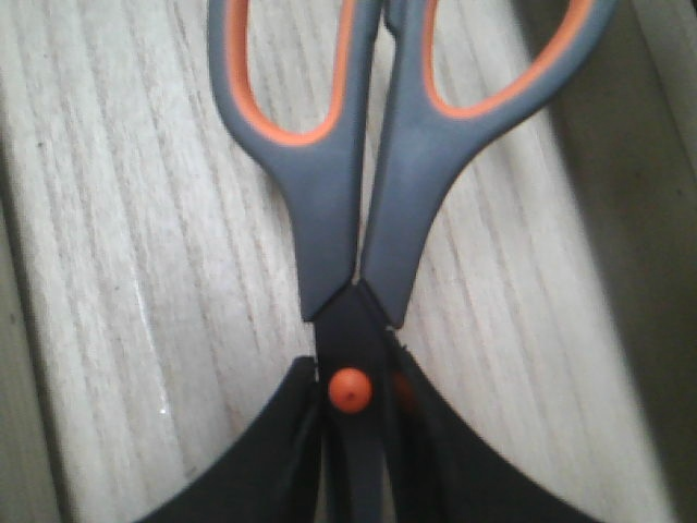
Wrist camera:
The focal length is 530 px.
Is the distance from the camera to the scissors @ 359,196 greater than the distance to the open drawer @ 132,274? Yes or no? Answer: no
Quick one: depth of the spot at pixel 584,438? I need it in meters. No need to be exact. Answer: 0.17 meters
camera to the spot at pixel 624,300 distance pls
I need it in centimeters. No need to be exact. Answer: 18 centimeters
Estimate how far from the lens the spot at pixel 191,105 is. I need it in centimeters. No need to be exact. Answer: 16 centimeters
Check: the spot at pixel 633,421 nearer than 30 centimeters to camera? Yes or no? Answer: yes
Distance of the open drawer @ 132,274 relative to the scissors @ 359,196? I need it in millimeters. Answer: 73 millimeters
